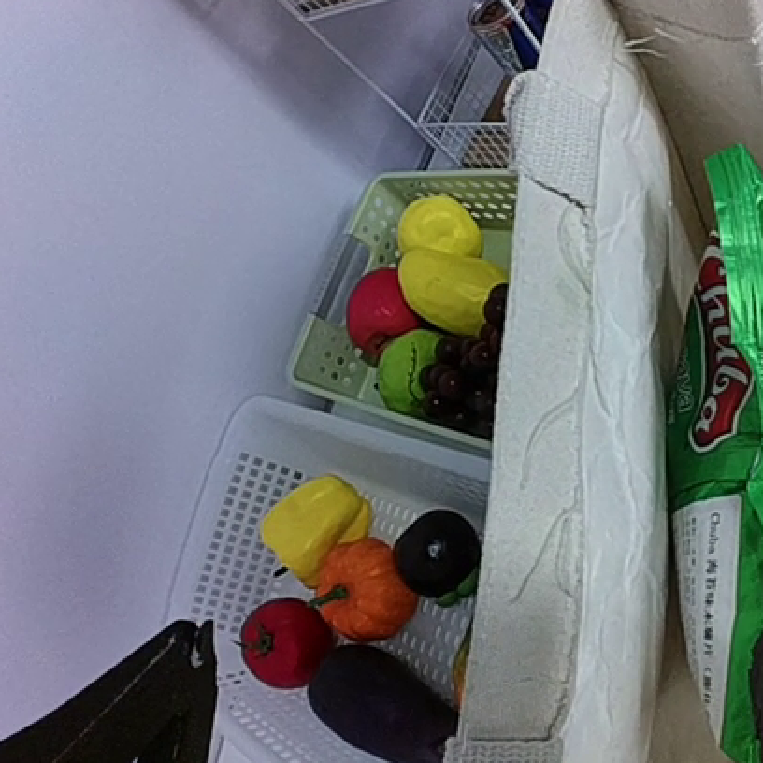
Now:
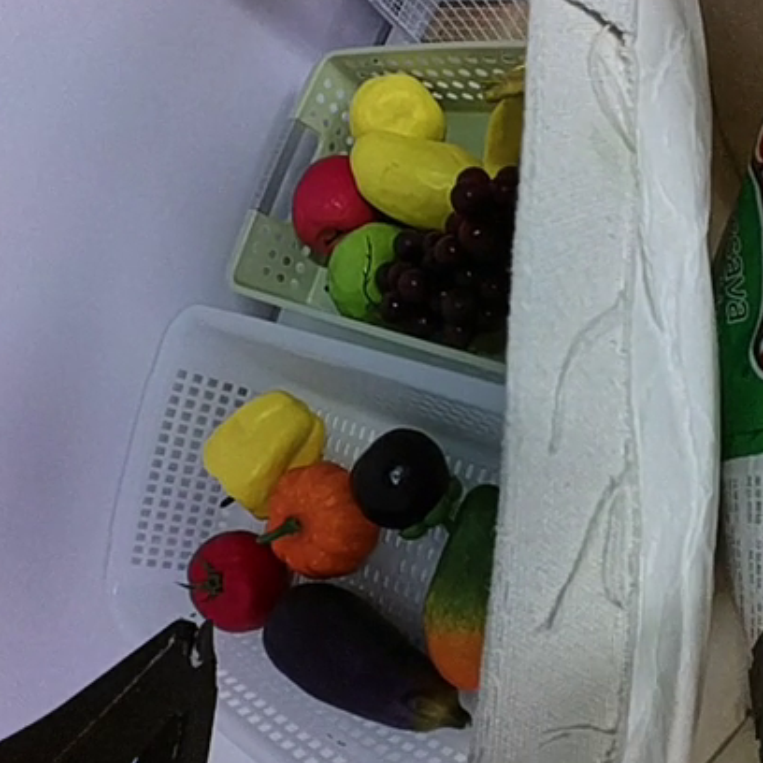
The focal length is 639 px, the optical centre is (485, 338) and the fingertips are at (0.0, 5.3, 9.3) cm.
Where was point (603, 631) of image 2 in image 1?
[557, 609]
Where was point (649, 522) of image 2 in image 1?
[593, 541]
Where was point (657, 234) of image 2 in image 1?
[606, 349]
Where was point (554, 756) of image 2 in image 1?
[522, 694]
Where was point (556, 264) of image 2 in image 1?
[528, 371]
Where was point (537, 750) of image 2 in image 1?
[510, 689]
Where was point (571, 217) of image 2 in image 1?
[539, 341]
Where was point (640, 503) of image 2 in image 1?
[585, 527]
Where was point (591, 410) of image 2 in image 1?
[551, 464]
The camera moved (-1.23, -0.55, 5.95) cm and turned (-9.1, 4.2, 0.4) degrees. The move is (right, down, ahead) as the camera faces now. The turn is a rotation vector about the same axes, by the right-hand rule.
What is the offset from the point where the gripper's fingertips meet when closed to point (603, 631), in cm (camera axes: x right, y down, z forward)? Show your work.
Match in image 1: (557, 609)
Lens distortion: large, but it mostly cancels out here
Corrected for the turn = (557, 609) rotated by (9.1, -4.2, -0.4) degrees = (509, 494)
Parallax in y = 494 − 631 = -137 px
Pixels from centre = 494 − 338 = 156 px
Depth = (focal length × move down − pixels from centre × move ahead) / parallax = (639 × (-0.55) − 156 × 5.95) / (-137) = (-351.45 − 928.2) / (-137) = -1279.65 / (-137) = 9.3 cm
Right of the camera ≈ 1.9 cm
Down from the camera ≈ 4.7 cm
Offset = (right, down, depth) − fingertips = (1.9, 4.7, 9.3) − (0.0, 5.3, 9.3) = (1.9, -0.6, 0.0) cm
Would the fingertips close on that exact spot? yes
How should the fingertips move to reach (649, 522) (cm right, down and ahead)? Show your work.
Match in image 1: (593, 541)
Lens distortion: small
Corrected for the turn = (593, 541) rotated by (9.1, -4.2, -0.4) degrees = (543, 432)
Parallax in x = 543 − 649 = -106 px
Pixels from centre = 543 − 485 = 58 px
Depth = (focal length × move right − pixels from centre × move ahead) / parallax = (639 × (-1.23) − 58 × 5.95) / (-106) = (-785.97 − 345.1) / (-106) = -1131.07 / (-106) = 10.7 cm
Right of the camera ≈ 2.9 cm
Down from the camera ≈ 3.2 cm
Offset = (right, down, depth) − fingertips = (2.9, 3.2, 10.7) − (0.0, 5.3, 9.3) = (2.9, -2.1, 1.4) cm
Would the fingertips close on that exact spot? no
